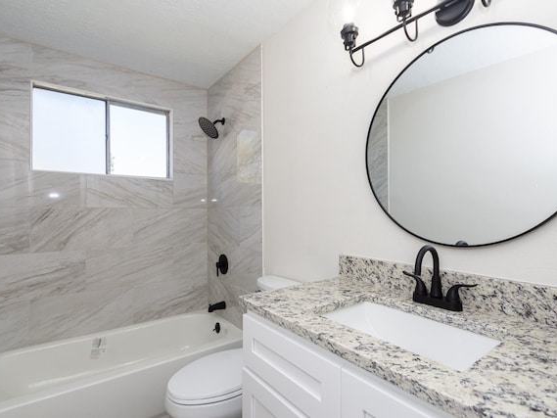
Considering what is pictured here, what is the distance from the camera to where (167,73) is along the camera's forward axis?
8.04 feet

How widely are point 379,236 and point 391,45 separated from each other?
820mm

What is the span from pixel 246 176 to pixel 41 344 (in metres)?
1.87

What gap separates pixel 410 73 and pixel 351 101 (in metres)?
0.30

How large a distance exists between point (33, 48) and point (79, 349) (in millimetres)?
2177

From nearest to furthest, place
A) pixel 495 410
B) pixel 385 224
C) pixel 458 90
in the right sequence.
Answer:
pixel 495 410
pixel 458 90
pixel 385 224

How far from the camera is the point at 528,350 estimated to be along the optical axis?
0.65m

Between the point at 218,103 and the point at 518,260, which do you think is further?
the point at 218,103

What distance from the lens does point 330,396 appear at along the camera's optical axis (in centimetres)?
73

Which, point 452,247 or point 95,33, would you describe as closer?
point 452,247

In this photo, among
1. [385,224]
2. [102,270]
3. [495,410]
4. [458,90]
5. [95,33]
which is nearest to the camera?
[495,410]

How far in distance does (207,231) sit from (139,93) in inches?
52.4

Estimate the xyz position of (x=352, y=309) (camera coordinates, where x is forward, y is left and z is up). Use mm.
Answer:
(1077, -286, -387)

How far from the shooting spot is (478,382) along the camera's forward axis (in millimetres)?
533

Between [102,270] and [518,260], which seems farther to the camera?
[102,270]

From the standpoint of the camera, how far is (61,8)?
1.66m

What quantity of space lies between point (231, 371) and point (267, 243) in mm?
795

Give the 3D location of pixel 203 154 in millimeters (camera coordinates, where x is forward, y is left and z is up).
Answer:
(2742, 721, 526)

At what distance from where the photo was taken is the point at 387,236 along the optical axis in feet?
3.96

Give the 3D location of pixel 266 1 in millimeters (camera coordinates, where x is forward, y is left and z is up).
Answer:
(1577, 63, 1154)

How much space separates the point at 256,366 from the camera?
101 centimetres

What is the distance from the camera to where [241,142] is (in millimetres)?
2248

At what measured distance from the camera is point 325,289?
1197 mm
